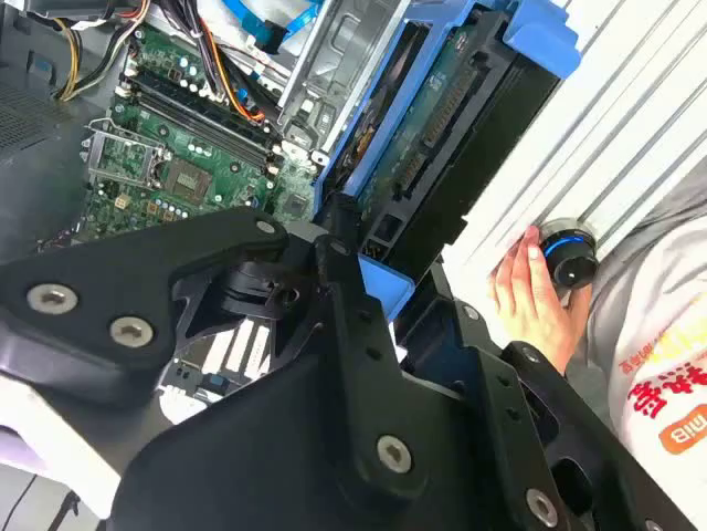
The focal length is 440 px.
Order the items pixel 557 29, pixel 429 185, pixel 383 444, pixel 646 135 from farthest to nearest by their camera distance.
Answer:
pixel 646 135
pixel 429 185
pixel 557 29
pixel 383 444

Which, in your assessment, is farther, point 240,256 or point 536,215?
point 536,215

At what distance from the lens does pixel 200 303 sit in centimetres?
10.1

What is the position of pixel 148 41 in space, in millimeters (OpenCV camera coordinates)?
(-179, -195, 382)

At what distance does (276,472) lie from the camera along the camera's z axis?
6.0 centimetres

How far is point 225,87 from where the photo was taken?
1.157 ft

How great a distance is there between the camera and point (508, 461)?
7.0cm

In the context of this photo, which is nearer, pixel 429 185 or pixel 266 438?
pixel 266 438

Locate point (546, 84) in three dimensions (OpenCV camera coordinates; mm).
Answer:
(45, -41, 101)

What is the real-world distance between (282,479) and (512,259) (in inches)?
18.63

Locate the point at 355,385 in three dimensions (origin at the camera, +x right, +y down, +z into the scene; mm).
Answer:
(1, 20, 71)

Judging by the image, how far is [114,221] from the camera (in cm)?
47.6

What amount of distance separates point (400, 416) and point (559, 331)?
1.539 feet

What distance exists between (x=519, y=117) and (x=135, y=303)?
0.305 feet

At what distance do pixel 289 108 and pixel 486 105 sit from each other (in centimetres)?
19.8

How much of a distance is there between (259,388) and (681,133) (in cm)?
51.9

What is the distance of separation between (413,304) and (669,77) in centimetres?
42.9

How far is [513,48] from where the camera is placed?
0.317 feet

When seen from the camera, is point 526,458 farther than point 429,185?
No

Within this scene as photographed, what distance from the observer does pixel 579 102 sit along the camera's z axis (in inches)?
16.47

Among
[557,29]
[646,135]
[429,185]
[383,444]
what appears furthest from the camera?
[646,135]

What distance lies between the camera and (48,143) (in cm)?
34.8

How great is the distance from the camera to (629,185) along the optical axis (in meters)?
0.460
